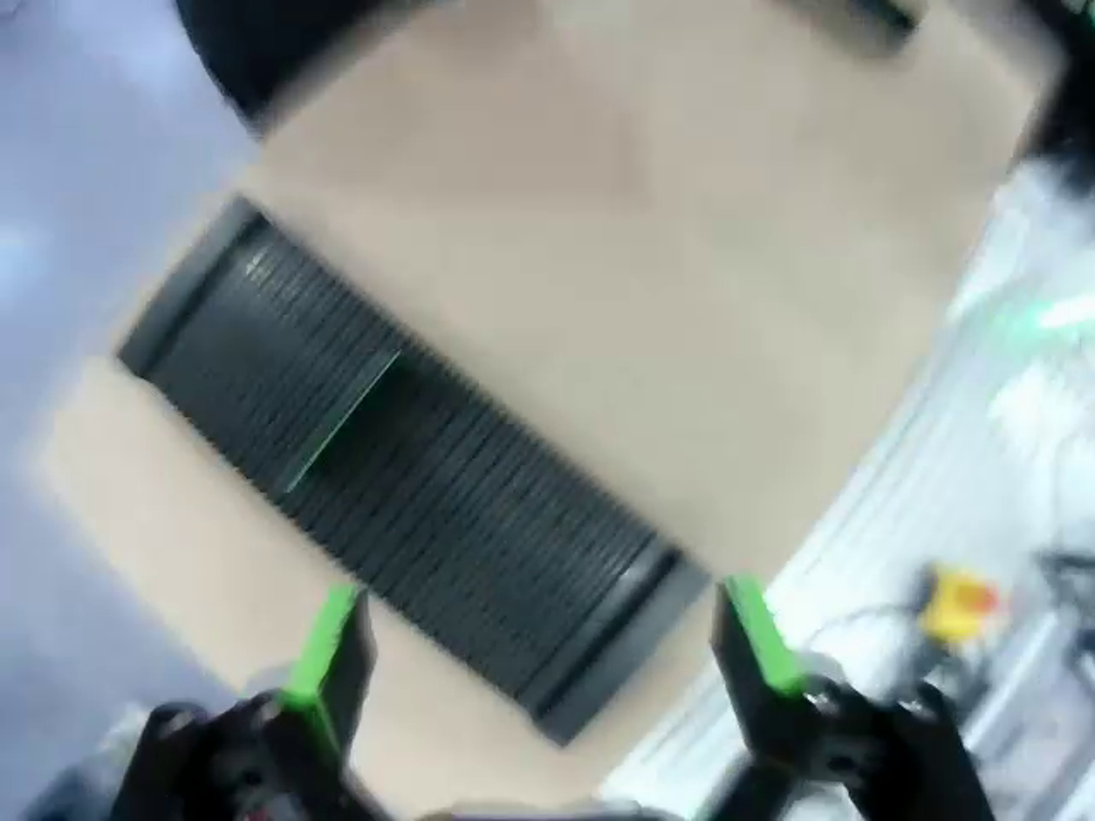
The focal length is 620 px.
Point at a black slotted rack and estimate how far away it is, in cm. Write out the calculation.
Pixel: (457, 517)
Edges: (335, 557), (472, 388)
Apparent size = sqrt((472 - 335)^2 + (557 - 388)^2) = 218 px
Physical size ≈ 16.6 cm
Distance from the camera = focal length * physical size / apparent size = 620 * 16.6 / 218 = 47.2 cm
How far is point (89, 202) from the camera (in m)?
1.295
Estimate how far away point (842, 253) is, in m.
0.509
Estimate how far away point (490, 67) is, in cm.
50.6
